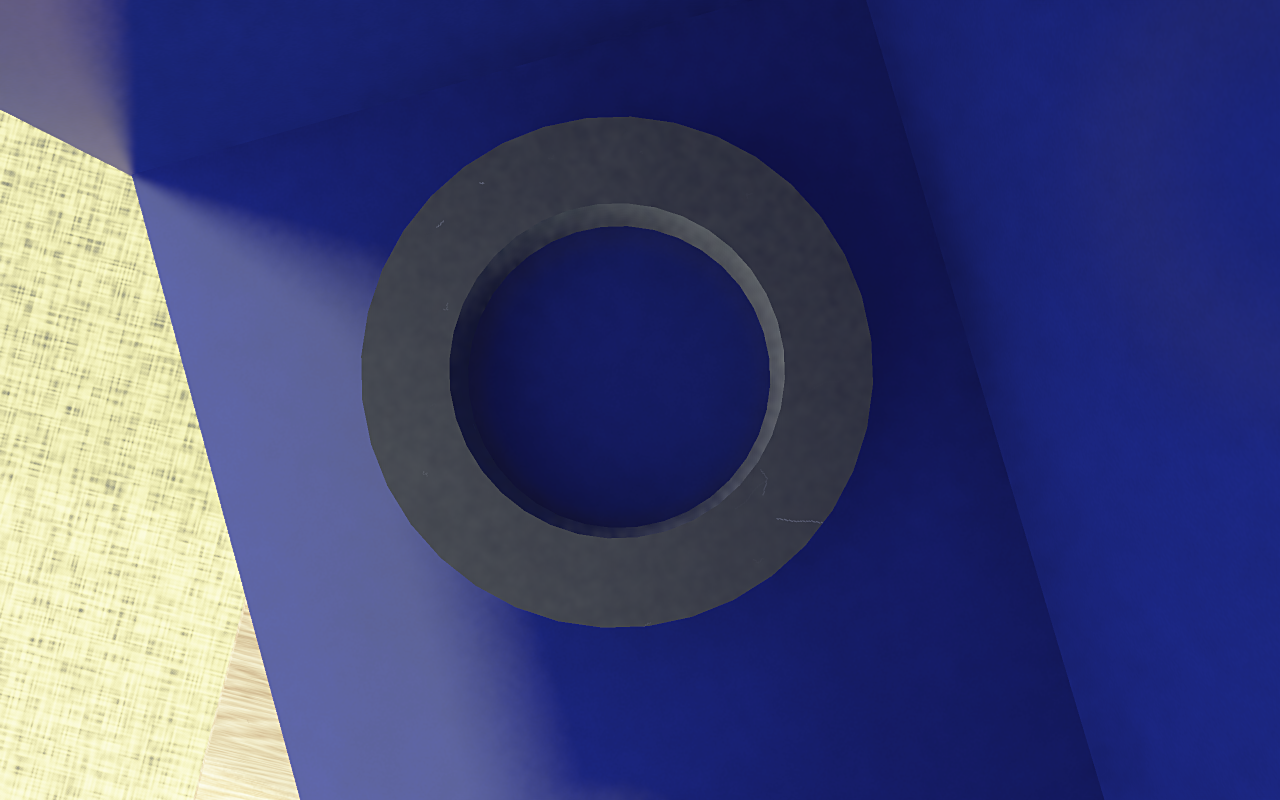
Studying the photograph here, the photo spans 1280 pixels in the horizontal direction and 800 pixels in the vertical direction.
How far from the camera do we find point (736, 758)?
0.237 metres

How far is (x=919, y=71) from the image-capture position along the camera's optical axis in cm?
22.2

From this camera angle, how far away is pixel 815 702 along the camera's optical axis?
0.237 meters

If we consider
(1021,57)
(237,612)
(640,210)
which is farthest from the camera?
(237,612)

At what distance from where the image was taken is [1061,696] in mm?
237

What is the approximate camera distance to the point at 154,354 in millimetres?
1248

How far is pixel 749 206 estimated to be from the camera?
21.7 cm

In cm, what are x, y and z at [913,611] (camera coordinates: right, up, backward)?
(6.8, -5.3, -23.8)

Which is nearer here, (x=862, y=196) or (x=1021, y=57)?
(x=1021, y=57)

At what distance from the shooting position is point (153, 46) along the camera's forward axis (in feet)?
0.608

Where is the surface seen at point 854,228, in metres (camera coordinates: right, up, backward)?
(0.054, 0.043, -0.241)

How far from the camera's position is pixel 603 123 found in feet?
0.714

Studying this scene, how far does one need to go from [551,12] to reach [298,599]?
0.154 metres

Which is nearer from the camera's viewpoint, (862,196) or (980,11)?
(980,11)

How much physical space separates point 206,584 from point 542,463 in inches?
45.52

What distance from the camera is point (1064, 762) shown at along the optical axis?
237 millimetres

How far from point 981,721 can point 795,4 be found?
186mm

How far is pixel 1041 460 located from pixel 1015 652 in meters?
0.054

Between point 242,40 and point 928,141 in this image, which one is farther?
point 928,141

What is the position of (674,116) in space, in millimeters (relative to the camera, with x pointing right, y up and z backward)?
(9, 72, -242)

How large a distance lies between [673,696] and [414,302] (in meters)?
0.115

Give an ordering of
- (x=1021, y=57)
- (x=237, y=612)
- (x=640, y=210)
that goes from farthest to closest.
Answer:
(x=237, y=612)
(x=640, y=210)
(x=1021, y=57)

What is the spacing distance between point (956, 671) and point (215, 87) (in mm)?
221
